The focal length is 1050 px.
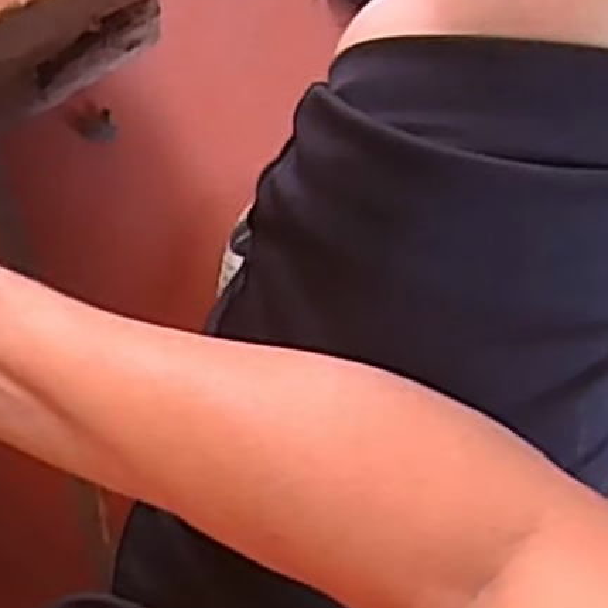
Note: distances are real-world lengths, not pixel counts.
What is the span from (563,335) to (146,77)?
397 millimetres

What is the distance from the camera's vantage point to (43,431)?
344 millimetres

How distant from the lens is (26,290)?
1.142ft

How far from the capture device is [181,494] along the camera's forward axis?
338 mm

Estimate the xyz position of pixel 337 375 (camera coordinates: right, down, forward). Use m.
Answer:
(0.011, 0.023, 0.344)

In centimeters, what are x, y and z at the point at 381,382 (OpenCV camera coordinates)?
(2.5, 2.5, 34.5)

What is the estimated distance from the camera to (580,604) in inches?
11.76

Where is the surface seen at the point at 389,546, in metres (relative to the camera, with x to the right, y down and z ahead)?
(0.026, 0.073, 0.327)

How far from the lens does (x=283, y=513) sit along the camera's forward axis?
0.33 m

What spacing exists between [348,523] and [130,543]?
0.16 m

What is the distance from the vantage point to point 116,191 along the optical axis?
66.9 centimetres

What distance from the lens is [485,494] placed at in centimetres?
32.4

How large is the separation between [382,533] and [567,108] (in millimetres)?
141

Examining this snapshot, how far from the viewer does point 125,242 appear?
0.68m

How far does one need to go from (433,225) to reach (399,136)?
29 millimetres

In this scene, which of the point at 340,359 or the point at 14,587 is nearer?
the point at 340,359

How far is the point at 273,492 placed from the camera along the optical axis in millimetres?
332

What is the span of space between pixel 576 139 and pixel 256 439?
13.5 centimetres

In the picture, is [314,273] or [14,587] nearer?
[314,273]

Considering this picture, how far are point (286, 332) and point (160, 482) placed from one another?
65 millimetres

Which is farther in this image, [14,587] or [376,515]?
[14,587]
